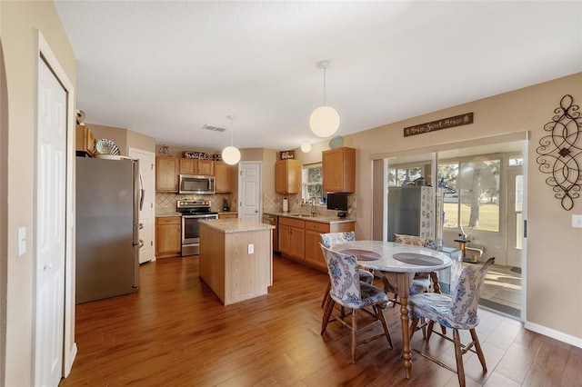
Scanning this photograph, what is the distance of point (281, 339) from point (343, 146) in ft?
11.0

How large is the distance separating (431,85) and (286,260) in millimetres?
3942

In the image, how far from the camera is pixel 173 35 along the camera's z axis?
5.81 ft

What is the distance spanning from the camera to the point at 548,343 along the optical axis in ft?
7.27

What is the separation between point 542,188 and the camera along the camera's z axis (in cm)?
243

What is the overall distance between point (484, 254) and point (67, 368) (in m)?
5.78

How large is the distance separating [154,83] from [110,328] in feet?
8.34

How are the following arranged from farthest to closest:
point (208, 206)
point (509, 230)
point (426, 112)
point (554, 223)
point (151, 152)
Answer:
1. point (208, 206)
2. point (151, 152)
3. point (509, 230)
4. point (426, 112)
5. point (554, 223)

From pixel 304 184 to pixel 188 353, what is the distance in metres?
4.25

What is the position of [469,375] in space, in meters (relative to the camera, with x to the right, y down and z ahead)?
(1.34, 1.37, 1.80)

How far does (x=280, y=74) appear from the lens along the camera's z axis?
91.6 inches

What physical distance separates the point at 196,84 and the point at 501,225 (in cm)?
512

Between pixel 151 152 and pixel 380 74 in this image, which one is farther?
pixel 151 152

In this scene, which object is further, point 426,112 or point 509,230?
point 509,230

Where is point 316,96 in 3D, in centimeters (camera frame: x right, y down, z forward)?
(31, -115, 285)

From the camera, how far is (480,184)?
4016 mm

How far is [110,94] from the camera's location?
2.82 m

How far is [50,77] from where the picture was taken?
4.78 feet

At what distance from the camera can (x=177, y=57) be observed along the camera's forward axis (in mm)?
2055

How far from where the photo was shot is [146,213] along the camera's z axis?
184 inches

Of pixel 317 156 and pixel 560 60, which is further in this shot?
pixel 317 156

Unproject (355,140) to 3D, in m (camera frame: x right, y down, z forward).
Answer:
(1.20, -1.00, 4.47)

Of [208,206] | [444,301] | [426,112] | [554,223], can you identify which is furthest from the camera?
[208,206]
